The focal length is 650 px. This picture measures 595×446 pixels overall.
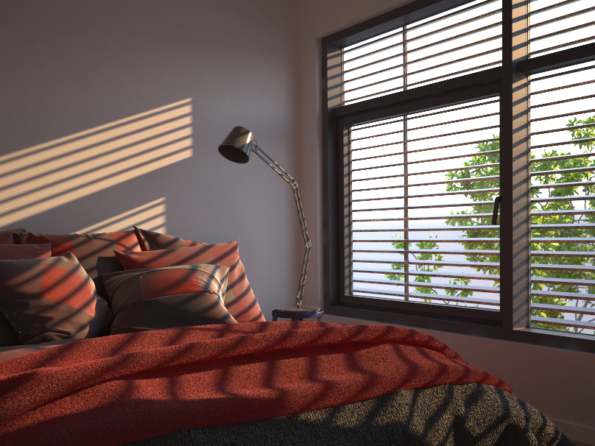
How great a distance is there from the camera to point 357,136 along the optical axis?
178 inches

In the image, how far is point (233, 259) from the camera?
12.0 feet

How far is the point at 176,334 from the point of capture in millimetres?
2309

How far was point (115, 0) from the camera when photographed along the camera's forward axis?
3933mm

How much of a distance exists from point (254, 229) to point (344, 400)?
2557mm

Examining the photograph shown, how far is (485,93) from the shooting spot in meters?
3.63

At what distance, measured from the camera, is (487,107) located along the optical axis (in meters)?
3.67

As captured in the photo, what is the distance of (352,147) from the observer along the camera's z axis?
4564 mm

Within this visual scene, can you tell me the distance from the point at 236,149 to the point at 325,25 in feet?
4.08

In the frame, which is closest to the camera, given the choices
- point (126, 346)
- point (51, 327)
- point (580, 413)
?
point (126, 346)

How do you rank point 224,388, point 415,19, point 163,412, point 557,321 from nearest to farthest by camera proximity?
point 163,412, point 224,388, point 557,321, point 415,19

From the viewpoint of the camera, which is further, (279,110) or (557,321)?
(279,110)

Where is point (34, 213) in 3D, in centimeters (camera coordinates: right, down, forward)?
(-147, -6, 361)

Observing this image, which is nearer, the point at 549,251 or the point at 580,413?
the point at 580,413

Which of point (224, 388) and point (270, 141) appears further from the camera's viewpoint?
point (270, 141)

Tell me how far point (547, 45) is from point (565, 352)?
1543 millimetres

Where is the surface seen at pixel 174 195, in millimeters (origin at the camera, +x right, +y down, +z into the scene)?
(-781, -175, 4138)

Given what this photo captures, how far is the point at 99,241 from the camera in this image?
11.5 feet

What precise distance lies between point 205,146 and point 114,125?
627 millimetres

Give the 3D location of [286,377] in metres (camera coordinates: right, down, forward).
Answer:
(-0.04, 0.50, 2.09)

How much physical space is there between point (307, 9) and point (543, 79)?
75.2 inches

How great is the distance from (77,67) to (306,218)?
1837 millimetres

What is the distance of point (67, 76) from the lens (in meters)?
3.74
